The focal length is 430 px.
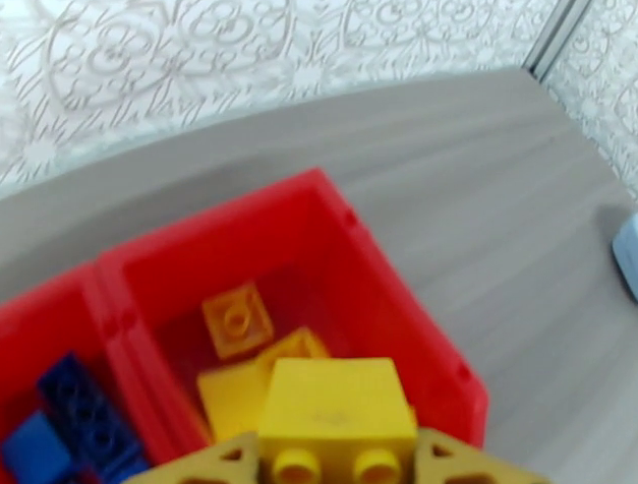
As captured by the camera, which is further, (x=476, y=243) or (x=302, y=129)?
(x=302, y=129)

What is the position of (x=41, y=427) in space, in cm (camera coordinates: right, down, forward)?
(-14.1, 9.3, 16.1)

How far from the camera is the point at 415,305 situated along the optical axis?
186mm

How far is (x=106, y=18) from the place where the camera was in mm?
224

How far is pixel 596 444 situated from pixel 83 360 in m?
0.35

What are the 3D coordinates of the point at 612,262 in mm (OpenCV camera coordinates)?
(277, 19, 329)

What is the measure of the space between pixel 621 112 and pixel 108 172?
0.58 metres

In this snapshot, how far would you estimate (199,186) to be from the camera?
0.29 m

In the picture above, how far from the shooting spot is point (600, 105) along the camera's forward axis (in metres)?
0.45

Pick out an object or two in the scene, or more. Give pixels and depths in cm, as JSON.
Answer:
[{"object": "yellow brick", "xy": [338, 423], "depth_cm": 7.9}]

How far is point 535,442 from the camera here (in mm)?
234

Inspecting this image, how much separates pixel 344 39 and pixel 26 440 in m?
0.38

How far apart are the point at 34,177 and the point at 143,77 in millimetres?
128

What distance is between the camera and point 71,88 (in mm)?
252

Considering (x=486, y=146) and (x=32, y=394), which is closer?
(x=32, y=394)

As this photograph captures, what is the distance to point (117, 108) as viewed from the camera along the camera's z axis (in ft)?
0.95

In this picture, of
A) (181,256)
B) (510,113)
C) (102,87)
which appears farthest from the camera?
(510,113)

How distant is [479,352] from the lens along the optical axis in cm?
26.3
